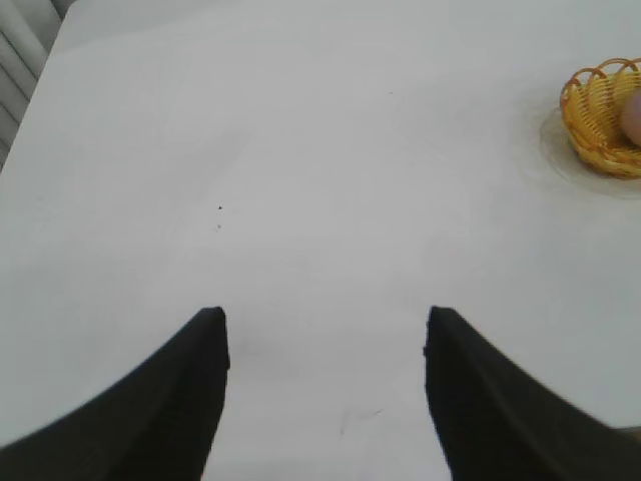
- Report the depth value at pixel (540, 353).
- ~0.352 meters
- Tell me the distance from the viewpoint to pixel (211, 220).
- ~0.429 meters
- Say how far pixel (323, 182) is from pixel (540, 353).
- ~0.216 meters
- how far away is pixel (323, 182) from the camera in this shot
- ~0.450 meters
- Estimate how far from the lens pixel (119, 341) is.
- ~0.369 meters
- what depth is pixel (577, 213) at
- ~0.420 meters
- Any idea how far pixel (211, 220) is from pixel (577, 213)?
- ~0.298 meters
